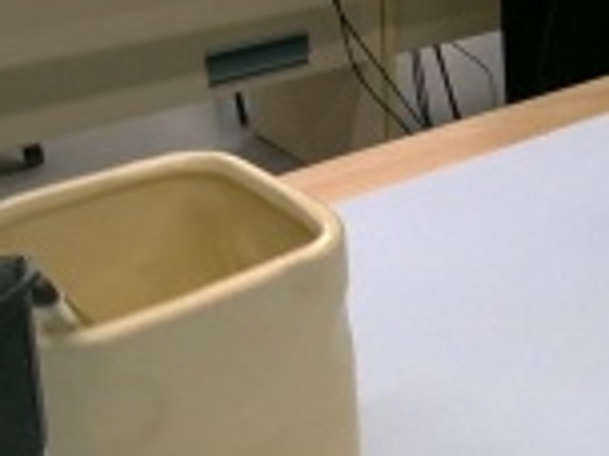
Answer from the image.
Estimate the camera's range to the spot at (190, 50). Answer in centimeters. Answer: Its depth is about 150.3 cm.
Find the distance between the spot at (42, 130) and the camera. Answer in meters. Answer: 1.433 m or so.
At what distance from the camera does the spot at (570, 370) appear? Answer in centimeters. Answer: That's 32.5 cm.
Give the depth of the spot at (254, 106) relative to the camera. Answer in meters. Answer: I'd say 2.226 m.
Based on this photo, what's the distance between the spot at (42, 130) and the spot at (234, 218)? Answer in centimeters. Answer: Close to 126.0 cm.
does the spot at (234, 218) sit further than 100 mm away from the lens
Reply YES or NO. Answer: YES
